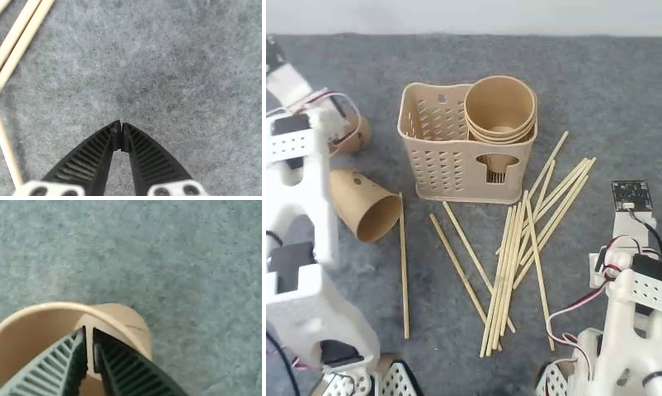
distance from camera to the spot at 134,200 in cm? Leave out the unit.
23.8
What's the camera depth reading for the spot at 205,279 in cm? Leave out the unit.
24.0
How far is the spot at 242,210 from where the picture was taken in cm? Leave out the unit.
27.0
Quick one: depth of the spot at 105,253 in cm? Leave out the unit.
21.9
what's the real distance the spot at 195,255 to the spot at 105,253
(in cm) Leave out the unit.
7.7
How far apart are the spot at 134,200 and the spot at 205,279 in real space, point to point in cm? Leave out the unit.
8.8
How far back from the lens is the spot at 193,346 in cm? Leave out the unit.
22.1
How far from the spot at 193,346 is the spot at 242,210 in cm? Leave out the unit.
13.8
